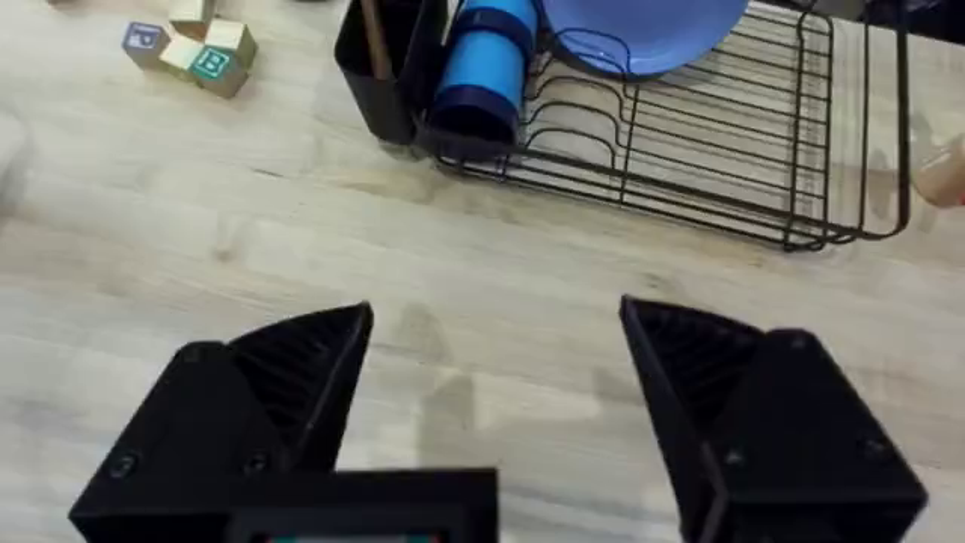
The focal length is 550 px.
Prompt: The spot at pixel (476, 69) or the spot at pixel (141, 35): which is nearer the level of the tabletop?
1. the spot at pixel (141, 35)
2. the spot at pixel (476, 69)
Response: 1

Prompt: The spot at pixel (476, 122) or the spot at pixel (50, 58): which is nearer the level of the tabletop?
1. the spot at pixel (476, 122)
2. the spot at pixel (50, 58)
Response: 2

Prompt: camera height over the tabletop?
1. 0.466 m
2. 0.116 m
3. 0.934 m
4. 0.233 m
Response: 1

